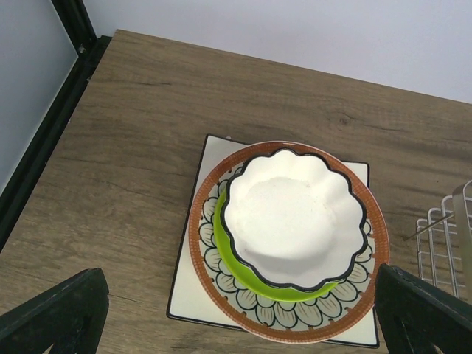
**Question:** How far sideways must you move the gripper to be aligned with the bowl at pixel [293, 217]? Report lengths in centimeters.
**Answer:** 5.8 centimeters to the right

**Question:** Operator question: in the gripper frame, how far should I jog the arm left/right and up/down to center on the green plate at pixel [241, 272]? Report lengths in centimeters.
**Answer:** 0.2 centimeters to the right / 12.3 centimeters down

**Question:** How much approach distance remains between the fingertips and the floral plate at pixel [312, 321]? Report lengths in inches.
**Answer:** Roughly 4.6 inches

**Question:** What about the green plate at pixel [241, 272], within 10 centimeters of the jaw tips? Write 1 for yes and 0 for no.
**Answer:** 0

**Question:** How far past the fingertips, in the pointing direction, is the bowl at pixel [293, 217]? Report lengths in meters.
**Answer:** Roughly 0.194 meters

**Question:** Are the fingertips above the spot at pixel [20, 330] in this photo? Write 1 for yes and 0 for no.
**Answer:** 1

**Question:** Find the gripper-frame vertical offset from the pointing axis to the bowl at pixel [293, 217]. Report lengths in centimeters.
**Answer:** 9.6 centimeters down

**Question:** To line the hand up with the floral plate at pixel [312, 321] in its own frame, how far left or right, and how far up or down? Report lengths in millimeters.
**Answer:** 68 millimeters to the right / 161 millimeters down

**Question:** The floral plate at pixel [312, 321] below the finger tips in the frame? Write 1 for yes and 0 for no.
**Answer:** 1

